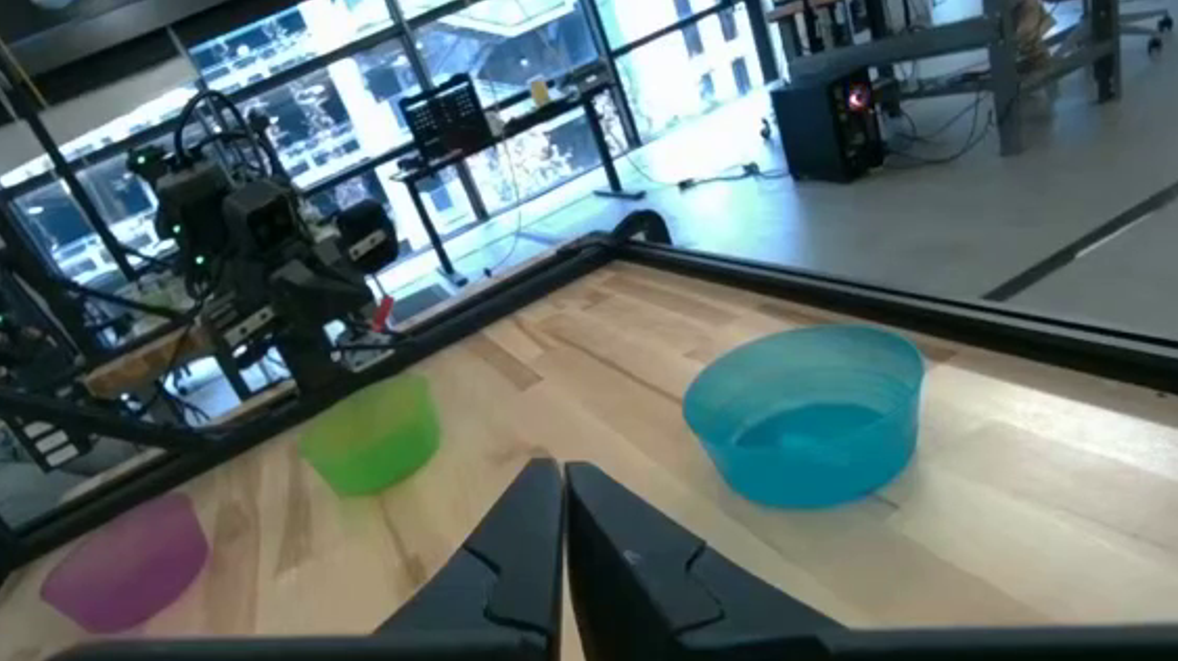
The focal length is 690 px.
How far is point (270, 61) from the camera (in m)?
3.798
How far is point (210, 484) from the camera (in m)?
0.683
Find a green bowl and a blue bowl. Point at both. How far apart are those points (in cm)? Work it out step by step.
Green bowl: pixel (392, 438), depth ≈ 52.3 cm
Blue bowl: pixel (800, 408), depth ≈ 40.3 cm
Gap in the image plane ≈ 26.4 cm
Depth gap = 52.3 - 40.3 = 12.0 cm
Total distance = √(gap in the image plane² + depth gap²) = √(26.4² + 12.0²) = 29.0 cm
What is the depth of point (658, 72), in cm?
426.6
